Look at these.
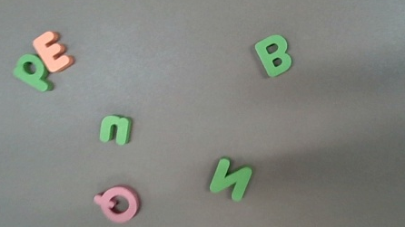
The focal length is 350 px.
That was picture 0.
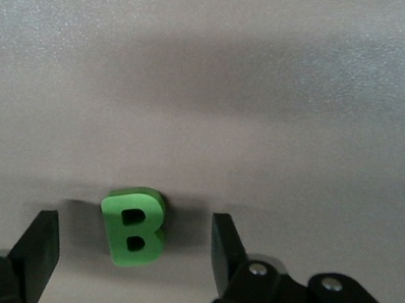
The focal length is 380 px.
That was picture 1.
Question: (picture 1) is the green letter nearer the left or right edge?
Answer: left

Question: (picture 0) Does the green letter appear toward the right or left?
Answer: right

